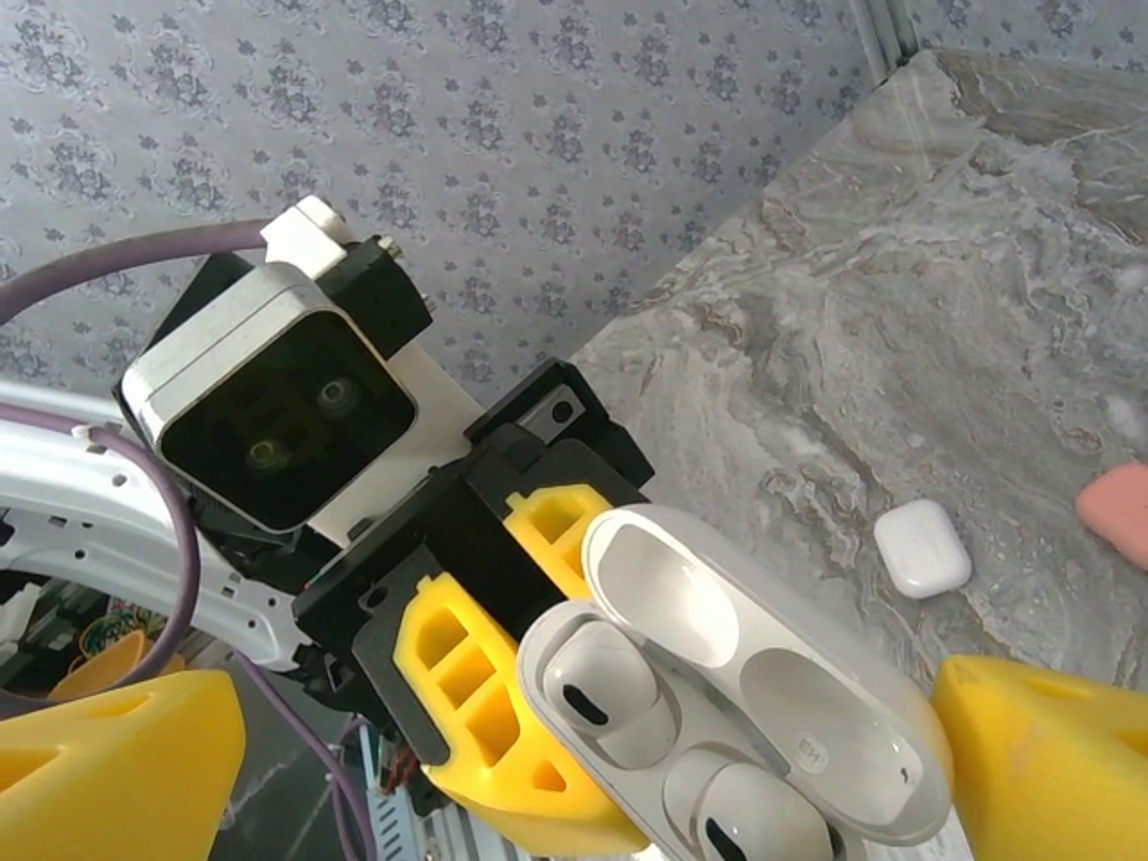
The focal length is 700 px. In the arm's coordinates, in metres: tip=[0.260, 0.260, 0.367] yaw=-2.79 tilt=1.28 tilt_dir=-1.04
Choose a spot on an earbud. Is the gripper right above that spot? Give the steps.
Earbud: at (600, 682)
Where the gripper would land: (616, 717)
Error right in the picture: about -0.001 m
Error up in the picture: about 0.004 m
Picture right, in the arm's axes = (cos(yaw), sin(yaw)) = (cos(-2.79), sin(-2.79)) = (-0.939, -0.344)
Picture up, in the arm's axes = (-sin(yaw), cos(yaw)) = (0.344, -0.939)
Move = error right * picture right + error up * picture up = -0.001 * (-0.939, -0.344) + 0.004 * (0.344, -0.939) = (0.002, -0.003) m
Goal = tip + move = (0.260, 0.260) + (0.002, -0.003) = (0.262, 0.257) m
Length of the move = sqrt(0.002^2 + (-0.003)^2) = 0.004 m
Lined up (within 0.02 m)? 0.004 < 0.02, so yes
